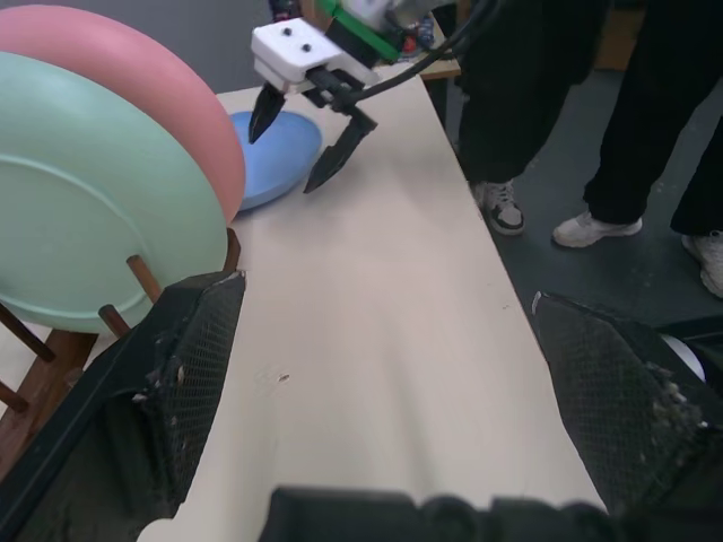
### Which one is farther, camera-wise: the spot at pixel <75, 54> or the spot at pixel <55, 352>?
spot at pixel <55, 352>

### Which one is farther, camera-wise: the spot at pixel <119, 90> or the spot at pixel <364, 348>?
spot at pixel <364, 348>

### Which one is farther, camera-wise: the spot at pixel <336, 329> or the spot at pixel <87, 18>?
spot at pixel <336, 329>

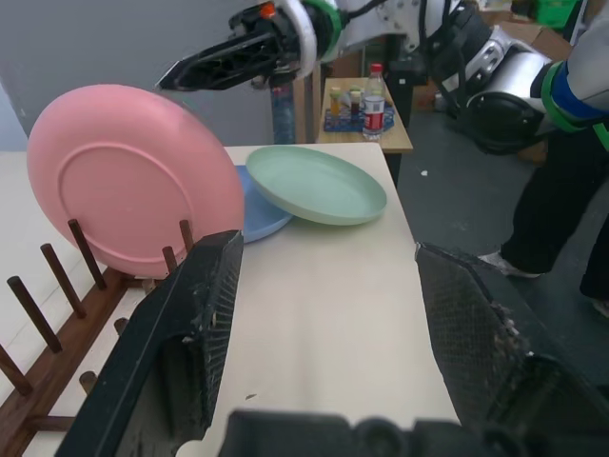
### Which one is farther, camera-wise: the spot at pixel <515, 136> or the spot at pixel <216, 197>?
spot at pixel <515, 136>

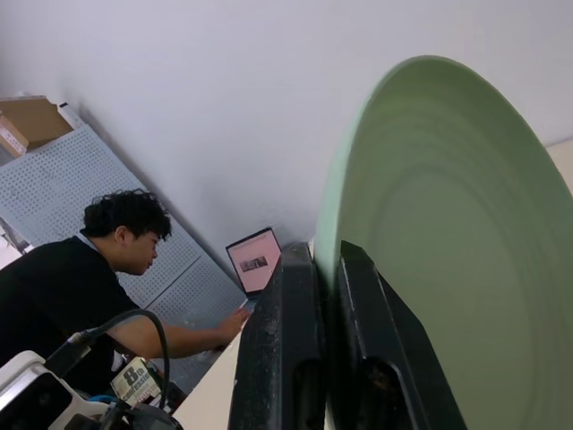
### Which one is farther, camera-wise: the spot at pixel <45, 305> or the spot at pixel <550, 209>?
spot at pixel <45, 305>

